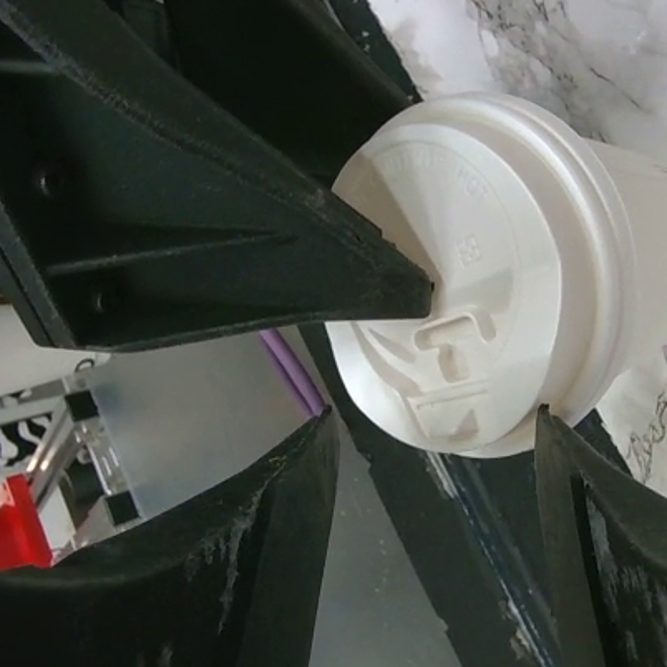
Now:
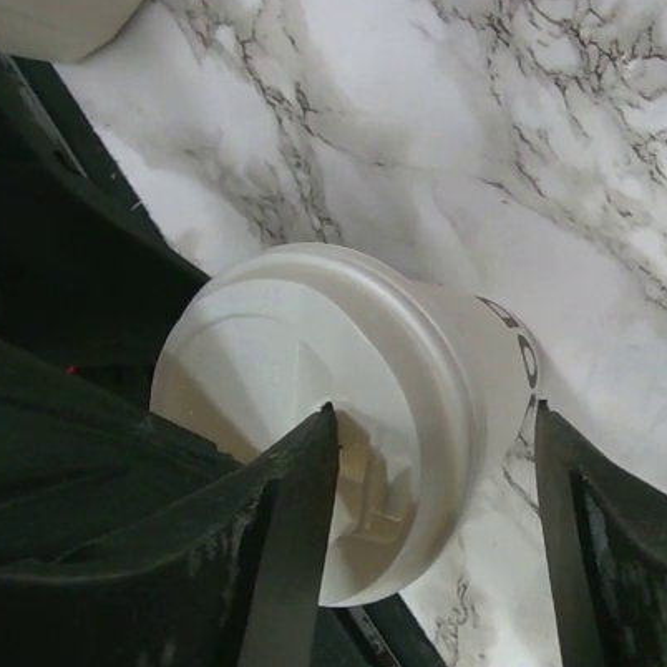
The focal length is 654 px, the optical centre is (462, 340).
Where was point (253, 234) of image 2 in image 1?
[470, 17]
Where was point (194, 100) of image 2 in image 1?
out of view
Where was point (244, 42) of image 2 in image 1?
out of view
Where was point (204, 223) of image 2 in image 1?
[422, 9]
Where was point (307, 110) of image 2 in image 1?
out of view
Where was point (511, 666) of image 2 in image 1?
out of view
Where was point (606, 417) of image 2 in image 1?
out of view
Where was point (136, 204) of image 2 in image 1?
out of view
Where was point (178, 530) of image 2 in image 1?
on the gripper
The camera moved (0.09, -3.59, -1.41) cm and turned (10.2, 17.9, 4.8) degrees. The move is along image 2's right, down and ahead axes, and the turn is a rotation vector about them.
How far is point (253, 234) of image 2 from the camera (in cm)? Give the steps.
Same point in image 1: (470, 17)
Lens distortion: small
Without the rotation = (470, 17) rotated by (-10.2, -17.9, -4.8) degrees = (244, 149)
Disparity in y = 149 − 234 = -85 px
Pixels from centre = 149 − 340 = -191 px
Depth = (focal length × move down − pixels from centre × move ahead) / disparity = (654 × (-3.59) − (-191) × (-1.41)) / (-85) = (-2347.86 − 269.31) / (-85) = -2617.17 / (-85) = 30.8 cm
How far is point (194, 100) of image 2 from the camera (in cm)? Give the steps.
Same point in image 1: out of view, so can't triangulate
Estimated depth ≈ 30.7 cm
